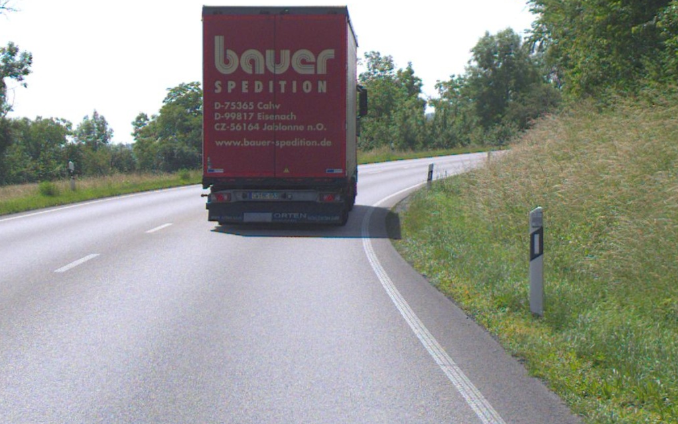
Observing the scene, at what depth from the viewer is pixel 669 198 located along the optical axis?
26.4m

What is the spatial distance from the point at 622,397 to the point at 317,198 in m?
25.5

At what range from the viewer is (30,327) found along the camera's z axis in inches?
737

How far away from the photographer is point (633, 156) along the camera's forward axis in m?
32.9

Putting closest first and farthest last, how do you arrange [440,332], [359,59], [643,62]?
[440,332] < [359,59] < [643,62]

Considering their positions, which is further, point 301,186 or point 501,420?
point 301,186

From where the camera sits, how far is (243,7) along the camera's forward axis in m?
39.0

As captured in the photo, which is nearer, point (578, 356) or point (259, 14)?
point (578, 356)

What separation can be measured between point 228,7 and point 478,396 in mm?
25613

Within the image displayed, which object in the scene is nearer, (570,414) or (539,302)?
(570,414)

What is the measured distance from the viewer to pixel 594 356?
643 inches

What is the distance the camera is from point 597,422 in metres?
12.7

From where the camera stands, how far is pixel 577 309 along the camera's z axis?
820 inches

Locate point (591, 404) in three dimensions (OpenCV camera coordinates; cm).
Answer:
(148, 112, 1343)

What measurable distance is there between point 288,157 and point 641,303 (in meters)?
18.7

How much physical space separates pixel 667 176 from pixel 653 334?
35.5 feet

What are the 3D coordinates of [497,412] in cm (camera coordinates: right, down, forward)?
(91, 115, 1319)

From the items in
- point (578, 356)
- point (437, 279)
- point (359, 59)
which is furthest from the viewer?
point (359, 59)

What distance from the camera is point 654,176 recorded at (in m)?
28.8

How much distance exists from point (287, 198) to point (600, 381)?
24.4m

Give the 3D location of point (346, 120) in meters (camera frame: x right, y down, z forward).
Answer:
(0.13, -1.56, 39.01)

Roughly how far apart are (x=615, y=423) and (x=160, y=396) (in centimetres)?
292

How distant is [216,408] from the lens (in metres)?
13.2
